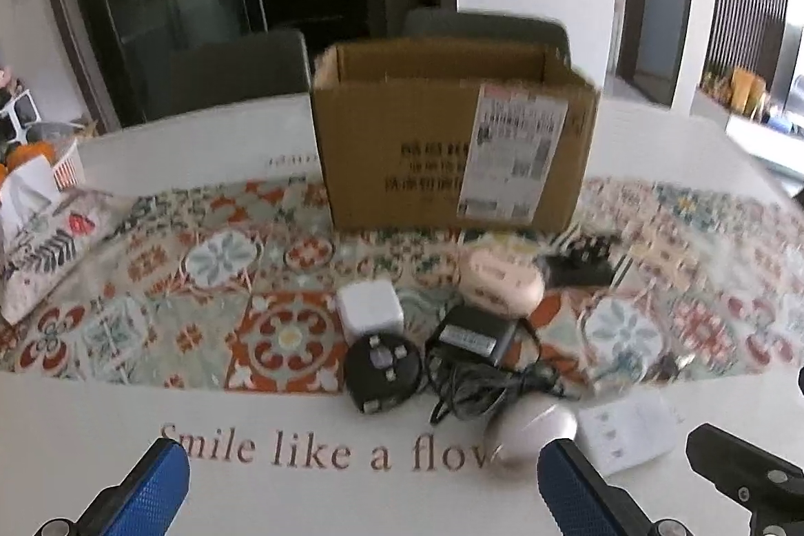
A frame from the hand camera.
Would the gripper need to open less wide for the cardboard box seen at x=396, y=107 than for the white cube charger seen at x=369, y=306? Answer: no
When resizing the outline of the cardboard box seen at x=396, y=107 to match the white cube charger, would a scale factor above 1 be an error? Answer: yes
